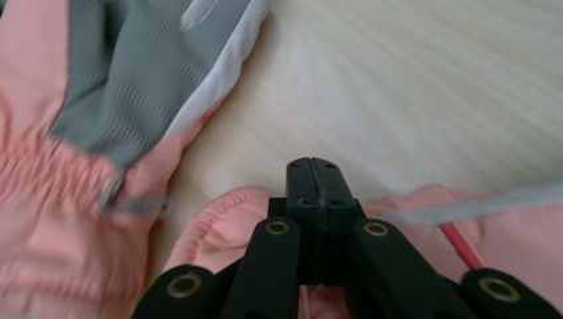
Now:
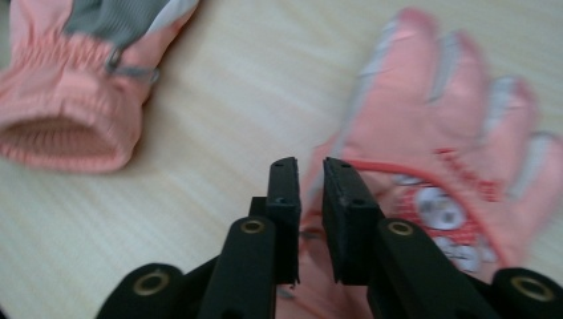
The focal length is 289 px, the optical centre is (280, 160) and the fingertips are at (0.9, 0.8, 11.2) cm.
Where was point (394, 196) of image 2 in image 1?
out of view
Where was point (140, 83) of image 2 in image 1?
[146, 215]
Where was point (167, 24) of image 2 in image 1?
[194, 119]
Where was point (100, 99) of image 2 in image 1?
[87, 274]
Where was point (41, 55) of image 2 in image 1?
[18, 170]
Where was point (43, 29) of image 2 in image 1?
[23, 128]
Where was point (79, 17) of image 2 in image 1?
[72, 107]
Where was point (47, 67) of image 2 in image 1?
[22, 197]
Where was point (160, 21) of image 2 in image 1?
[182, 119]
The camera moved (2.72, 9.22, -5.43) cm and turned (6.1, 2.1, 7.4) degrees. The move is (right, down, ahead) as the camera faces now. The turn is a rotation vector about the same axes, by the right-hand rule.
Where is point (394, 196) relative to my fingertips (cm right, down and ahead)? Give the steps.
Same point in image 1: out of view, so can't triangulate
Estimated depth ≈ 11.3 cm
Right of the camera = (x - centre x) · depth / focal length = (394 - 280) · 11.3 / 289 = 4.5 cm
Down from the camera = (y - centre y) · depth / focal length = (196 - 160) · 11.3 / 289 = 1.4 cm
Offset = (right, down, depth) - fingertips = (4.5, 1.4, 11.3) - (0.9, 0.8, 11.2) = (3.6, 0.6, 0.1) cm
Would the fingertips close on that exact spot? maybe
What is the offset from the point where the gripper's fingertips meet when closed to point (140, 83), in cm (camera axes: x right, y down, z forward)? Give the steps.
Same point in image 1: (146, 215)
Lens distortion: small
Corrected for the turn = (146, 215) rotated by (-6.1, -2.1, -7.4) degrees = (139, 267)
Shift in y = 267 - 83 = 184 px
Pixels from centre = 267 - 160 = 107 px
Depth = (focal length · move down - pixels from centre · move ahead) / shift = (289 · 9.22 - 107 · (-5.43)) / 184 = (2664.58 - (-581.01)) / 184 = 3245.59 / 184 = 17.6 cm
Right of the camera = (x - centre x) · depth / focal length = (140 - 280) · 17.6 / 289 = -8.5 cm
Down from the camera = (y - centre y) · depth / focal length = (83 - 160) · 17.6 / 289 = -4.7 cm
Offset = (right, down, depth) - fingertips = (-8.5, -4.7, 17.6) - (0.9, 0.8, 11.2) = (-9.4, -5.5, 6.4) cm
Would the fingertips close on that exact spot? no
